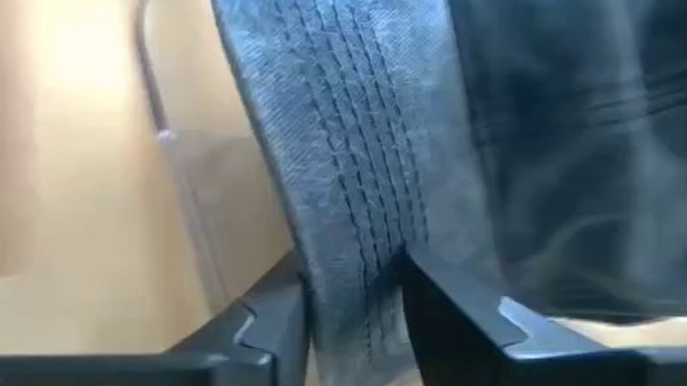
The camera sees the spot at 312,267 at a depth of 0.085m.
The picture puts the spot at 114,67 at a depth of 0.201m.
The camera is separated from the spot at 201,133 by 0.209m.
